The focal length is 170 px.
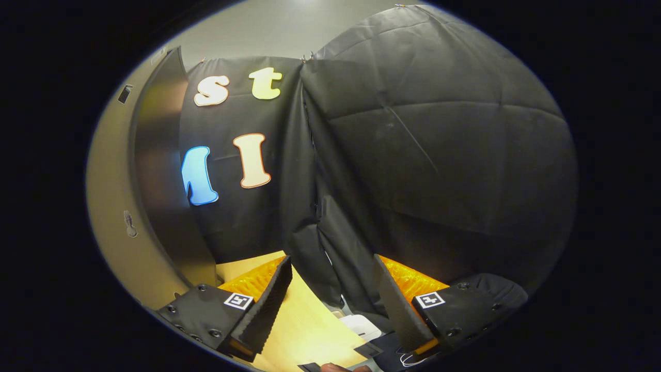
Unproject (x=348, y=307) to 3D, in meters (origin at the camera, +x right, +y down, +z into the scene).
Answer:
(0.124, 1.006, 0.948)

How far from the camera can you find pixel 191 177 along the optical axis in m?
0.53

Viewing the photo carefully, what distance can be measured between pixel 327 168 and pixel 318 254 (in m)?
0.60

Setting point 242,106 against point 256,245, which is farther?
point 256,245

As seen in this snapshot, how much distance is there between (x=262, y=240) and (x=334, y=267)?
0.48 meters

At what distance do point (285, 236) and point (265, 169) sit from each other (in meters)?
0.49

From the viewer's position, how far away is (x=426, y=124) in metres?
0.34

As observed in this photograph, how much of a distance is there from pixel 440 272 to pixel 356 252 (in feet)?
1.55

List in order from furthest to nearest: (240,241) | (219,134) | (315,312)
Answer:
(240,241) → (219,134) → (315,312)

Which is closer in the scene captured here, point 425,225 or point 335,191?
point 425,225

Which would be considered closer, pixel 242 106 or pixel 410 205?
pixel 410 205

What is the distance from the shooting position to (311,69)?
2.387 ft

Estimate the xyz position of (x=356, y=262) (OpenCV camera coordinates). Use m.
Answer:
(0.132, 0.452, 0.818)

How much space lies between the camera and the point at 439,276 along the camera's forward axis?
1.447ft

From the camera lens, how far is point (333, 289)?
0.96 m

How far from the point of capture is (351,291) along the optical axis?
2.945ft

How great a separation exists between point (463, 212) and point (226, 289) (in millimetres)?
480

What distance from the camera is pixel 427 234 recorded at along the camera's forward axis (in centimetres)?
45.0

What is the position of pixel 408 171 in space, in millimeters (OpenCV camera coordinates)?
(221, -62, 443)

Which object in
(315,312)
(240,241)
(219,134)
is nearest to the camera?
(315,312)

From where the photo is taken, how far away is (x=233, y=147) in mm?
691

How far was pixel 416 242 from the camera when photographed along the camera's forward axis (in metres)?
0.49

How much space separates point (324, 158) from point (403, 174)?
0.46m
